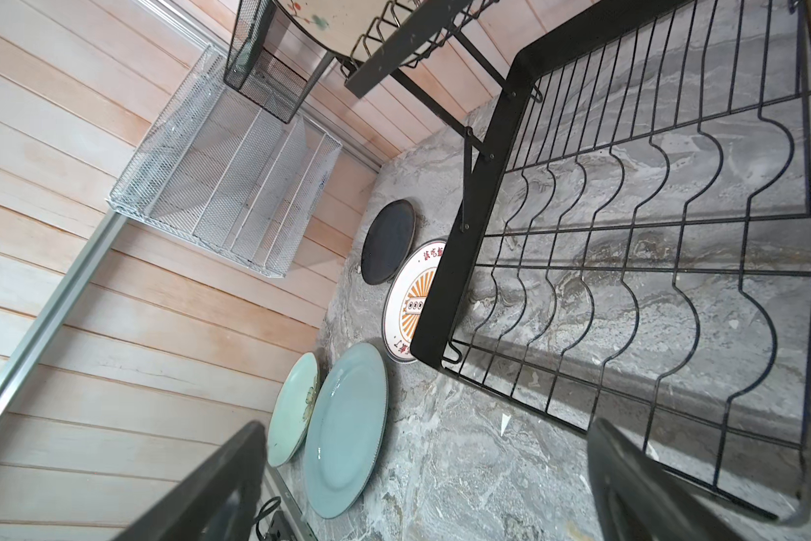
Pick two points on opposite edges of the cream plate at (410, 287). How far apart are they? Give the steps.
True size ≈ 17.3 cm
Edges: (393, 358), (422, 245)
Size in the image = √((422 - 393)² + (358 - 245)²) = 117 px
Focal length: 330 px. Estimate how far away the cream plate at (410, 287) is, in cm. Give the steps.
Distance from the camera = focal length × true size / size in the image = 330 × 17.3 / 117 = 48.8 cm
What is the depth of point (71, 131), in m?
0.600
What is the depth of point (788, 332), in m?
0.200
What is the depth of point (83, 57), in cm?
61.6
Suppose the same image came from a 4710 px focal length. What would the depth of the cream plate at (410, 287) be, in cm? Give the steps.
Distance from the camera = focal length × true size / size in the image = 4710 × 17.3 / 117 = 696.4 cm
